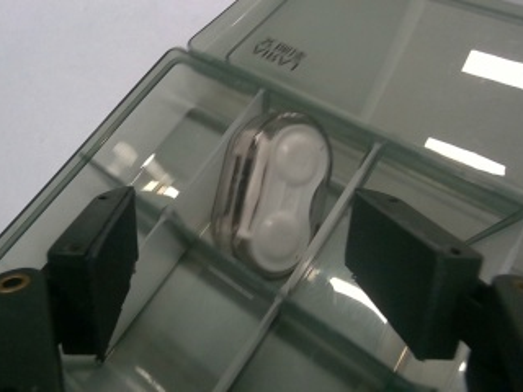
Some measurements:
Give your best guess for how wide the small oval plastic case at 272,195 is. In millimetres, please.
Close to 42 mm.

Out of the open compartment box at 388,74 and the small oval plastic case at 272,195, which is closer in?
It's the small oval plastic case.

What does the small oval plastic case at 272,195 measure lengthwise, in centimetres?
close to 6.0 cm

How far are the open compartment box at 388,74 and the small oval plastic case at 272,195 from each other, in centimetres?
I get 10.4 cm.

